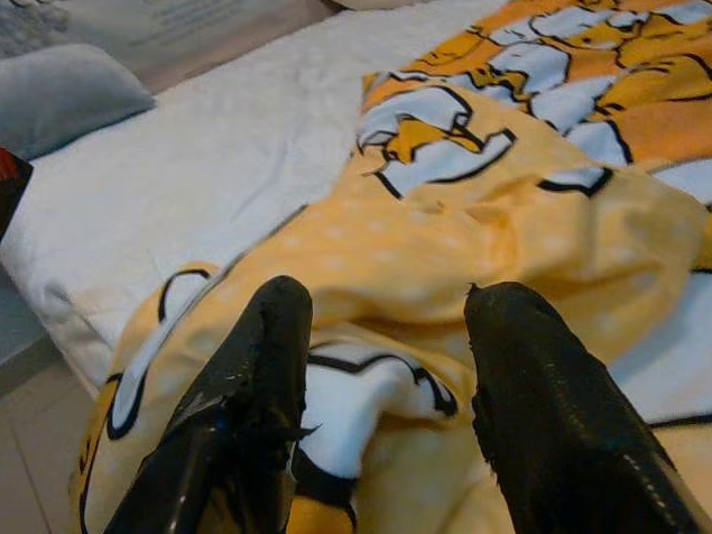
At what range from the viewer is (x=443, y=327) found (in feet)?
0.66

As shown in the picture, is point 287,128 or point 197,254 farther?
point 287,128

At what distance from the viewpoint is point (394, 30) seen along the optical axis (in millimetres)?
1013

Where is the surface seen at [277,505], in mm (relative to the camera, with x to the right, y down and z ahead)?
(-12, 37, 71)

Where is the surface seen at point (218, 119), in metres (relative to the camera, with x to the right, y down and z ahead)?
(-0.254, -0.271, 0.832)

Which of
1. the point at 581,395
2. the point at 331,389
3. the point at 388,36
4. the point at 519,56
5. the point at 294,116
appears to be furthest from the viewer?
the point at 388,36

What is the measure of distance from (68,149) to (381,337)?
3.237 feet

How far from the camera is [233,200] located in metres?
0.54

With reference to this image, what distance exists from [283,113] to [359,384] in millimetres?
670

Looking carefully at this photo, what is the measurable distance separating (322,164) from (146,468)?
0.51 metres

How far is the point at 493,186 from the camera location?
0.898ft

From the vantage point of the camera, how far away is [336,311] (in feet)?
0.65

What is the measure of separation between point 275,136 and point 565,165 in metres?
0.47

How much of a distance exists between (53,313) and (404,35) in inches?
32.97

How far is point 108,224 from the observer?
58.9cm

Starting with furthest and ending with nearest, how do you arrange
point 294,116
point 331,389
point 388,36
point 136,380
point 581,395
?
1. point 388,36
2. point 294,116
3. point 136,380
4. point 331,389
5. point 581,395

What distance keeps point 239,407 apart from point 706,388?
226 mm

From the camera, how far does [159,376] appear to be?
0.20m

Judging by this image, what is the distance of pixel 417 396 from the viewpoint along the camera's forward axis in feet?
0.57

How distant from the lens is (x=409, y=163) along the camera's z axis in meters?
0.39

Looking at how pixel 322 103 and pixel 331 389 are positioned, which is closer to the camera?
pixel 331 389

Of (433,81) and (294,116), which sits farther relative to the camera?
(294,116)

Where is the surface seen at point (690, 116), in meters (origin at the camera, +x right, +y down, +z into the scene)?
(0.277, -0.125, 0.377)
